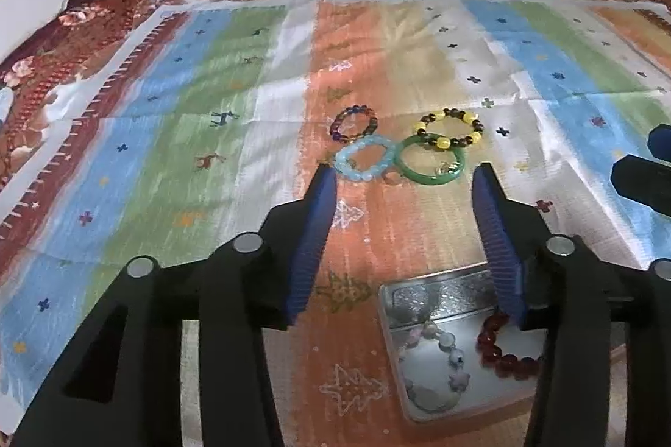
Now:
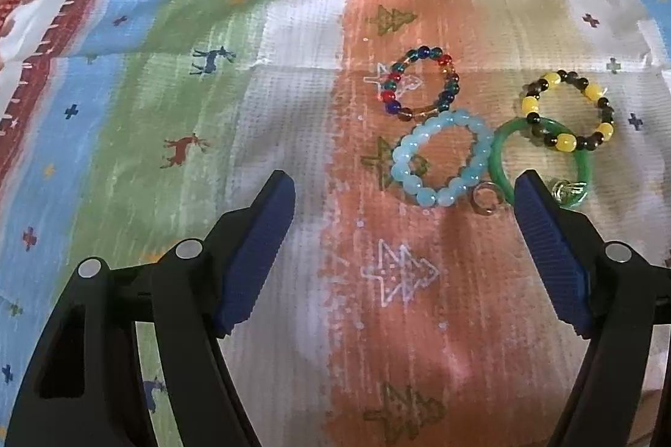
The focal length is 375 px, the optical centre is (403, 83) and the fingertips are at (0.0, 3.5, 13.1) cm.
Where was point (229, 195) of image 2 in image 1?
[237, 181]
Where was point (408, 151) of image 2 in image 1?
[344, 156]
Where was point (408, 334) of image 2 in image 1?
[344, 244]
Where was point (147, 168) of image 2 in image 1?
[182, 173]
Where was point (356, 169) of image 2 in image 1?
[314, 165]
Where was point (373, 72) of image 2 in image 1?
[324, 121]
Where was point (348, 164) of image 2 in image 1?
[308, 162]
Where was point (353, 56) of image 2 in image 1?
[312, 114]
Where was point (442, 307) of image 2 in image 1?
[366, 231]
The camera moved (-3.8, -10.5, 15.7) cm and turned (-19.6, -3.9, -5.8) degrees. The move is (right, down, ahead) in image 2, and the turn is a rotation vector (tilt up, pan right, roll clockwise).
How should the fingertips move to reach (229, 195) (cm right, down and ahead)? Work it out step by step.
Match in image 1: (237, 181)
Lens distortion: significant, but it mostly cancels in the depth
With the camera's turn undone = (237, 181) rotated by (19.6, 3.9, 5.8) degrees = (268, 35)
Parallax in y = 35 - 195 = -160 px
Pixels from centre = 35 - 83 = -48 px
Depth = (focal length × move down - pixels from centre × move ahead) / parallax = (375 × (-10.5) - (-48) × 15.7) / (-160) = (-3937.5 - (-753.6)) / (-160) = -3183.9 / (-160) = 19.9 cm
Right of the camera ≈ -10.4 cm
Down from the camera ≈ 6.7 cm
From the fingertips = (right, down, depth) - fingertips = (-10.4, 6.7, 19.9) - (0.0, 3.5, 13.1) = (-10.4, 3.2, 6.8) cm
Between the fingers? no
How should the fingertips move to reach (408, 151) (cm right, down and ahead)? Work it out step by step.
Match in image 1: (344, 156)
Lens distortion: small
With the camera's turn undone = (344, 156) rotated by (19.6, 3.9, 5.8) degrees = (370, 22)
Parallax in y = 22 - 151 = -129 px
Pixels from centre = 22 - 83 = -61 px
Depth = (focal length × move down - pixels from centre × move ahead) / parallax = (375 × (-10.5) - (-61) × 15.7) / (-129) = (-3937.5 - (-957.7)) / (-129) = -2979.8 / (-129) = 23.1 cm
Right of the camera = (x - centre x) × depth / focal length = (408 - 403) × 23.1 / 375 = 0.3 cm
Down from the camera = (y - centre y) × depth / focal length = (151 - 83) × 23.1 / 375 = 4.2 cm
From the fingertips = (right, down, depth) - fingertips = (0.3, 4.2, 23.1) - (0.0, 3.5, 13.1) = (0.3, 0.7, 10.0) cm
Between the fingers? no
